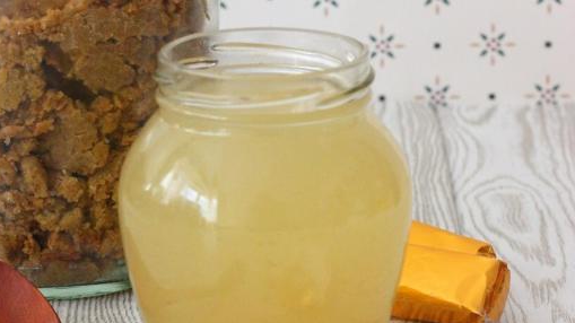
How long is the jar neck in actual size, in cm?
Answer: 6.3 centimeters.
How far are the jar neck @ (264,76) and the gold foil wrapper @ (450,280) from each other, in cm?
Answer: 11.0 centimeters.
